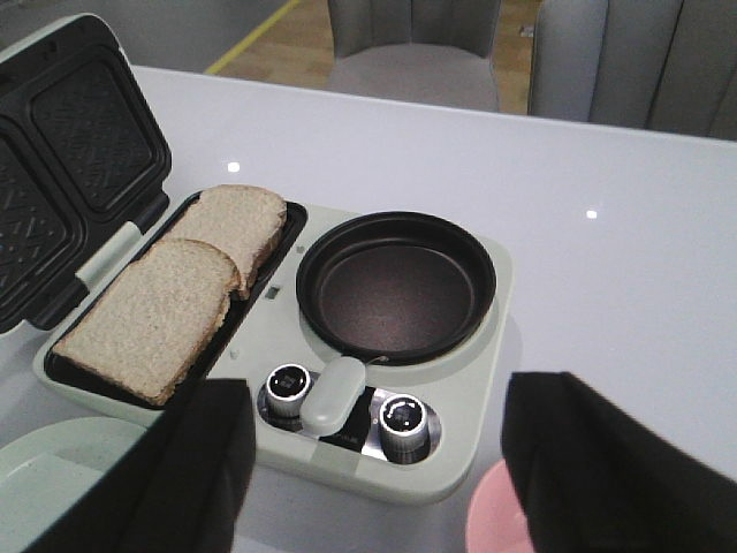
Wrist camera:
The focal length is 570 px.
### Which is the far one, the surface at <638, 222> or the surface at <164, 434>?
surface at <638, 222>

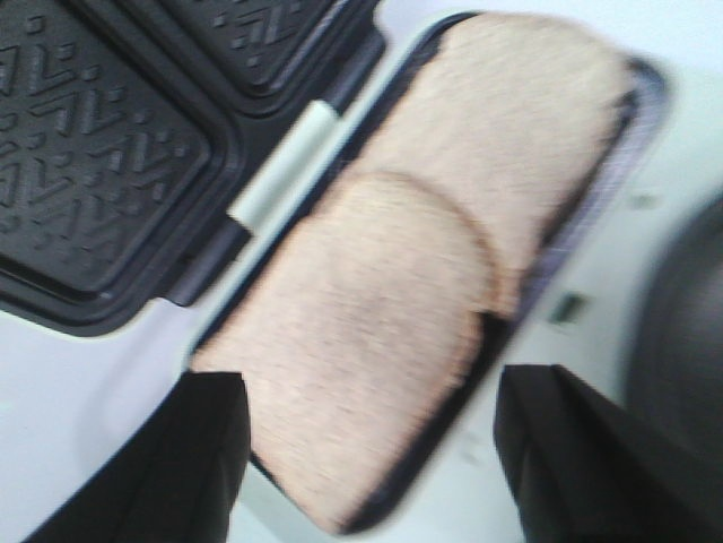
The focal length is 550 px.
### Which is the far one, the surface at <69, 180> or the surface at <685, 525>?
surface at <69, 180>

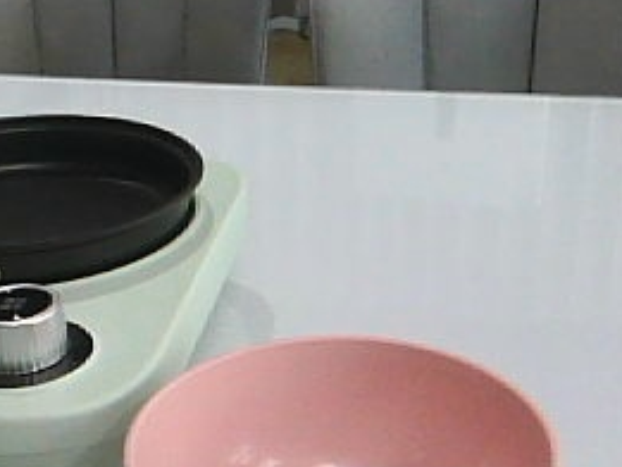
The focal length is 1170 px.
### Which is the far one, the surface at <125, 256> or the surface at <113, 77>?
surface at <113, 77>

